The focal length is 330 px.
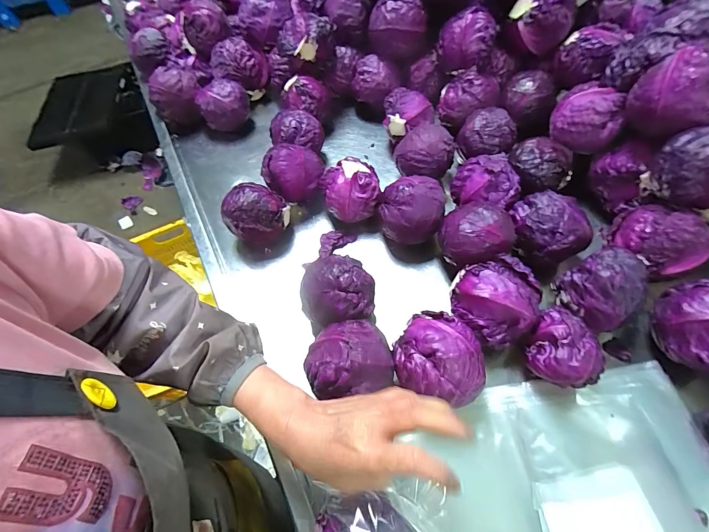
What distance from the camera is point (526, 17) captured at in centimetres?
58.8

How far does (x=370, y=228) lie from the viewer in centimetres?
58.8

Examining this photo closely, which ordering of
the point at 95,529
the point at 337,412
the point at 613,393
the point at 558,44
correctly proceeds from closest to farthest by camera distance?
the point at 95,529, the point at 337,412, the point at 613,393, the point at 558,44

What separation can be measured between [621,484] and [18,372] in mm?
524

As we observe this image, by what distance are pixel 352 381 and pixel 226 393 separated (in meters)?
0.131

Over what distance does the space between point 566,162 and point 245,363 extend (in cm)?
55.8

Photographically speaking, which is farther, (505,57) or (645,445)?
(505,57)

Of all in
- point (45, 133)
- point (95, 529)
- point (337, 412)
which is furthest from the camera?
point (45, 133)

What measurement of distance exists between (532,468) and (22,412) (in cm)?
45.0

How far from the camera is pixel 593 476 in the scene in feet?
1.183

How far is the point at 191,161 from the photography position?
72.0 centimetres

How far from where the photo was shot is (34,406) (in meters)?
0.171

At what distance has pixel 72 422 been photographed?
0.183 meters

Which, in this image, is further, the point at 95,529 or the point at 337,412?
the point at 337,412

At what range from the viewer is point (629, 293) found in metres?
0.388

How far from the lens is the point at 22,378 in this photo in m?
0.173

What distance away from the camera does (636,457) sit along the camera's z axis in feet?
1.209

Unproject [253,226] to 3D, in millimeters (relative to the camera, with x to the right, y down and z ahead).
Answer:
(-155, -60, 513)

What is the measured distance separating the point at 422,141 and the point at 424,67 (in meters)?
0.267

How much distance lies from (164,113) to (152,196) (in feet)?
4.207

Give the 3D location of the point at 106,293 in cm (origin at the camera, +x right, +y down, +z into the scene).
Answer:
(-19.3, 2.1, 25.9)

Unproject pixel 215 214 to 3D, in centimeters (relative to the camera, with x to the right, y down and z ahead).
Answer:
(-26.2, -9.7, 62.8)

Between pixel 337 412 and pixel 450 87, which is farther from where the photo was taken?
pixel 450 87
